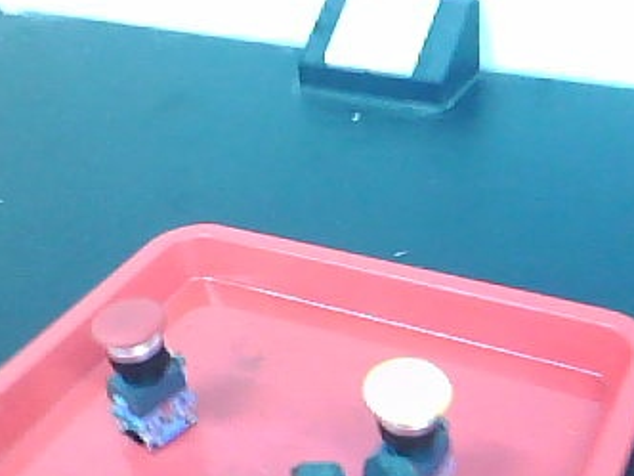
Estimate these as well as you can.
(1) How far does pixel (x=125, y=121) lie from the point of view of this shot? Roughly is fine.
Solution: Close to 87 cm.
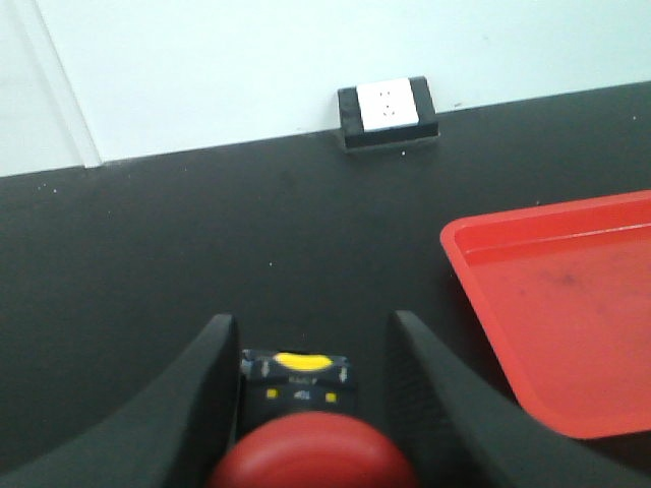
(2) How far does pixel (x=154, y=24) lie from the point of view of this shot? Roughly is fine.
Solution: Close to 77 cm.
